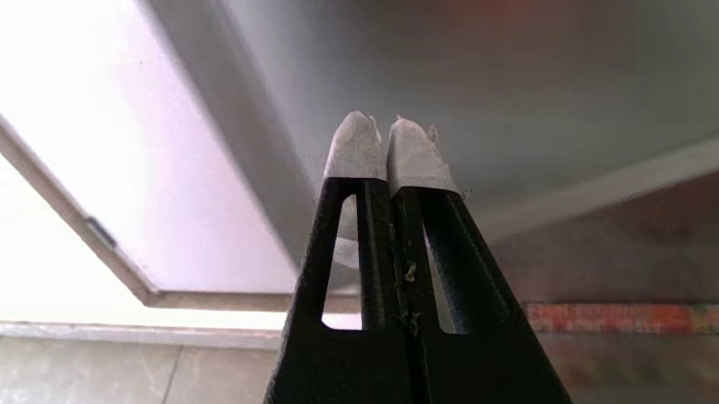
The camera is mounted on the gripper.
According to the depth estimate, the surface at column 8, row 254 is 139.4 centimetres from the camera.
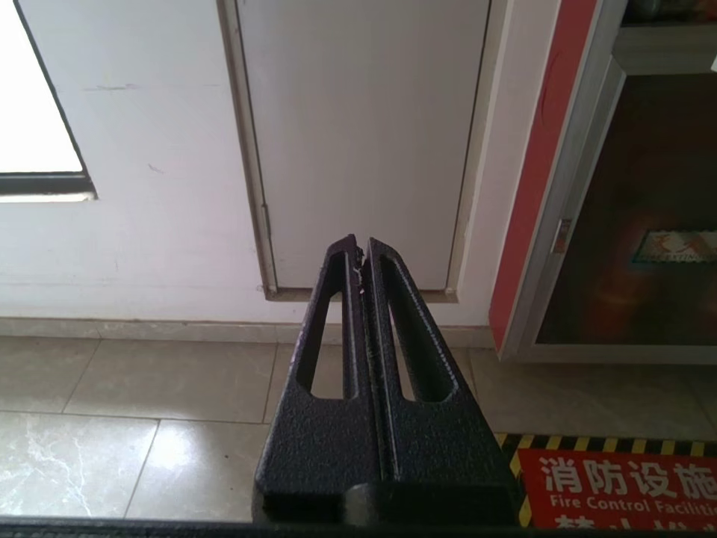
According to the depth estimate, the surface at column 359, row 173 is 121.7 centimetres from the camera.
